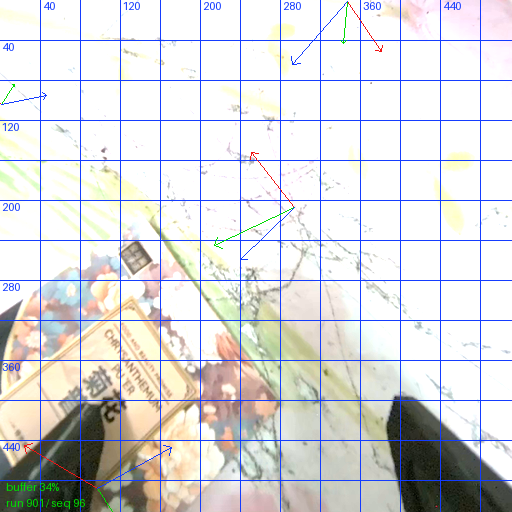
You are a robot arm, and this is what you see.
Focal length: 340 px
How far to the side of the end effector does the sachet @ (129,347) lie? 3.9 centimeters to the left
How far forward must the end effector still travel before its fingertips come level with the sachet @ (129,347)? ~2.2 centimeters
